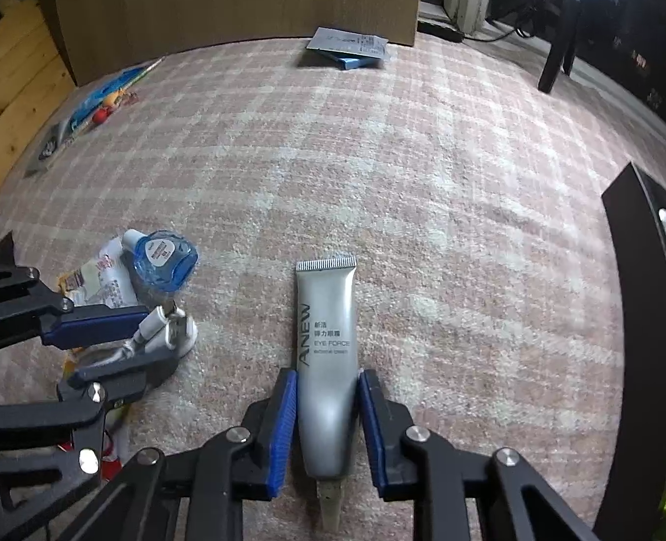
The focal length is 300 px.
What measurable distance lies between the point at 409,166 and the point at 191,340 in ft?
0.502

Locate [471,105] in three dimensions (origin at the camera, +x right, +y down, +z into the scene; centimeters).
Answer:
(11.2, -13.7, 20.3)

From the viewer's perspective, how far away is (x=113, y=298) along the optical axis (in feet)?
0.456

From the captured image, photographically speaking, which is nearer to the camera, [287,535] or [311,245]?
[287,535]

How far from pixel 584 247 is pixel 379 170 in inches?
5.72

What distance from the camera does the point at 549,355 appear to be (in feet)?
0.402

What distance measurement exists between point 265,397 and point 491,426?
4.09 inches

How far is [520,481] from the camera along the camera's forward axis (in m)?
0.051

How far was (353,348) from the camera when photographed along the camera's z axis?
4.73 inches

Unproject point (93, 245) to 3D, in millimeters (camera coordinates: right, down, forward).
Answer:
(-165, -22, 161)

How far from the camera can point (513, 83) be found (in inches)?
9.00

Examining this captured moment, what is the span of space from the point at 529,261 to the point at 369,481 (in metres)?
0.139

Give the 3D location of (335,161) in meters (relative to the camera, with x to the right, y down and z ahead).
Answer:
(0.002, -0.066, 0.175)

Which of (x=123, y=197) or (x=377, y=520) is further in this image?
(x=123, y=197)

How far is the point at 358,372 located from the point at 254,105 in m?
0.205

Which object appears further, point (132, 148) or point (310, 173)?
point (132, 148)

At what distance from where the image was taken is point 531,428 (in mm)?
108

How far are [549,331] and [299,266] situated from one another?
5.30 inches

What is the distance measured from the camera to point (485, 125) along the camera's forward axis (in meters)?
0.192

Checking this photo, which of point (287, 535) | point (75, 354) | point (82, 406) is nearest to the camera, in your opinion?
point (82, 406)

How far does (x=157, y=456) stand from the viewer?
0.059m

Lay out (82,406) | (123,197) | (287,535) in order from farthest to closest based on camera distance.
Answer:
1. (123,197)
2. (287,535)
3. (82,406)

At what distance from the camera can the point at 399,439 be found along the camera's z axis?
7.4 centimetres
